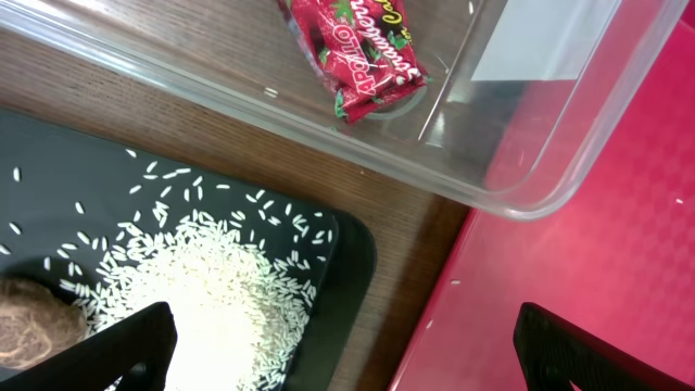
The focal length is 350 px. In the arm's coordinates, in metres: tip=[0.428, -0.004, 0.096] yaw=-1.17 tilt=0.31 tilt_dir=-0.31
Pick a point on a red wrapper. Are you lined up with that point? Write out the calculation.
Red wrapper: at (351, 32)
Going straight down, the gripper lands at: (308, 217)
Gap right in the image ≈ 0.017 m
Gap up in the image ≈ 0.089 m
Image right, in the arm's axes = (cos(yaw), sin(yaw)) = (cos(-1.17), sin(-1.17)) = (0.390, -0.921)
Image up, in the arm's axes = (-sin(yaw), cos(yaw)) = (0.921, 0.390)
Move = gap right × image right + gap up × image up = 0.017 × (0.390, -0.921) + 0.089 × (0.921, 0.390) = (0.089, 0.019) m
Target = tip + move = (0.428, -0.004) + (0.089, 0.019) = (0.517, 0.015) m
Distance to move = √(0.089² + 0.019²) = 0.091 m
Lined up (within 0.02 m)? 0.091 ≥ 0.02, so no
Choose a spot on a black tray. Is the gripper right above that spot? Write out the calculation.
Black tray: at (78, 168)
Going straight down, the gripper lands at: (308, 217)
Gap right in the image ≈ -0.107 m
Gap up in the image ≈ 0.029 m
Image right, in the arm's axes = (cos(yaw), sin(yaw)) = (cos(-1.17), sin(-1.17)) = (0.390, -0.921)
Image up, in the arm's axes = (-sin(yaw), cos(yaw)) = (0.921, 0.390)
Move = gap right × image right + gap up × image up = -0.107 × (0.390, -0.921) + 0.029 × (0.921, 0.390) = (-0.015, 0.110) m
Target = tip + move = (0.428, -0.004) + (-0.015, 0.110) = (0.413, 0.106) m
Distance to move = √((-0.015)² + 0.110²) = 0.111 m
Lined up (within 0.02 m)? 0.111 ≥ 0.02, so no
